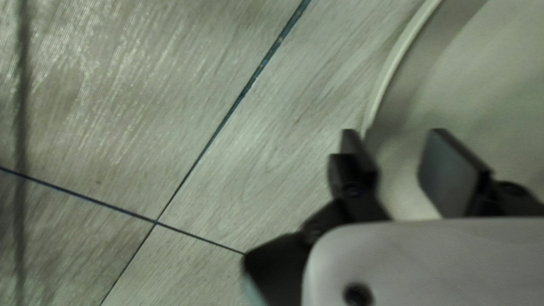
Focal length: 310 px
real distance the spot at pixel (423,71) to the spot at pixel (357,234) ... 13.4 cm
camera range gap the spot at pixel (248,96) over the spot at pixel (357,234) ... 8.7 cm
depth reading for the spot at pixel (21,104) ... 14.8 cm
depth at the spot at pixel (52,267) ... 20.0 cm
depth of the spot at pixel (207,217) ... 20.5 cm
the spot at pixel (28,112) camera range ... 15.0 cm
